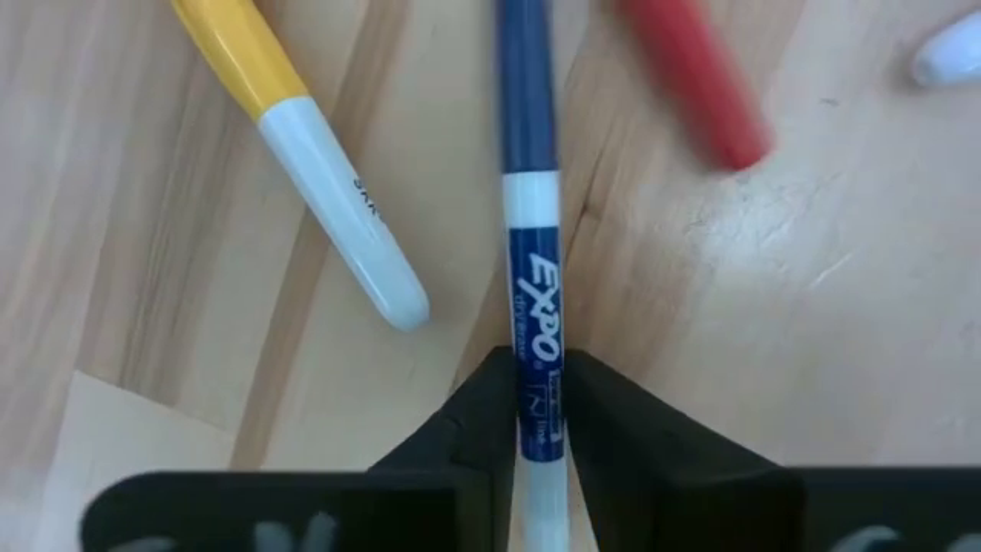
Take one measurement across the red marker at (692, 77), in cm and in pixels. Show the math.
True span ≈ 1.2 cm
Edge pixels: (665, 93), (731, 56)
Apparent span = √((731 − 665)² + (93 − 56)²) = 76 px
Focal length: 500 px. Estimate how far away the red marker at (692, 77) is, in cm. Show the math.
Distance = focal length × true span / apparent span = 500 × 1.2 / 76 = 7.9 cm
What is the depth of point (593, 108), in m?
0.088
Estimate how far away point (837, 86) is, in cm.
8.5
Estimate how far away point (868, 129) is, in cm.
8.6
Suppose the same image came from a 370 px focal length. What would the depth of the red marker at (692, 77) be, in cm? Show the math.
Distance = focal length × true span / apparent span = 370 × 1.2 / 76 = 5.8 cm
